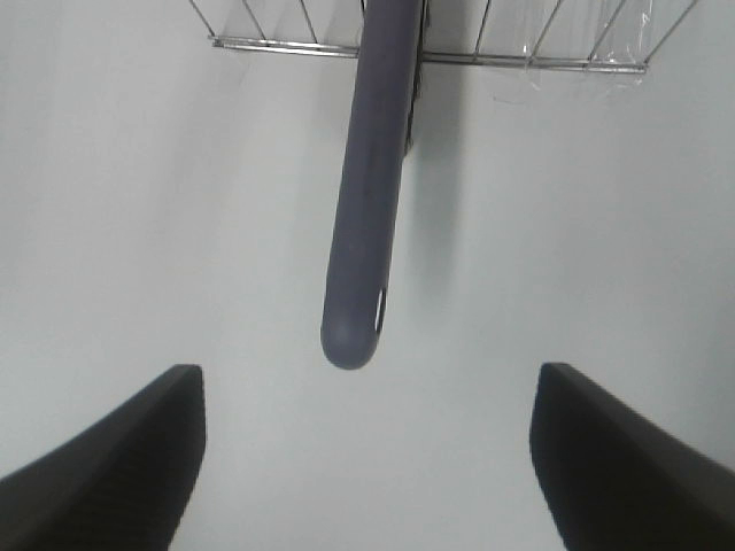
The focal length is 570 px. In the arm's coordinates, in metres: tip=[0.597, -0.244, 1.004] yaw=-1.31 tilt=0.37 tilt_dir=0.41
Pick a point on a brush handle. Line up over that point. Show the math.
Brush handle: at (386, 66)
Where the gripper would land: (379, 324)
Gap right in the picture ≈ 0.003 m
Gap up in the picture ≈ 0.123 m
Picture right, in the arm's axes = (cos(yaw), sin(yaw)) = (cos(-1.31), sin(-1.31)) = (0.258, -0.966)
Picture up, in the arm's axes = (-sin(yaw), cos(yaw)) = (0.966, 0.258)
Move = gap right * picture right + gap up * picture up = 0.003 * (0.258, -0.966) + 0.123 * (0.966, 0.258) = (0.120, 0.029) m
New position = tip + move = (0.597, -0.244) + (0.120, 0.029) = (0.717, -0.215) m
Distance to move = sqrt(0.120^2 + 0.029^2) = 0.123 m
Lined up already (within 0.02 m)? 0.123 >= 0.02, so no
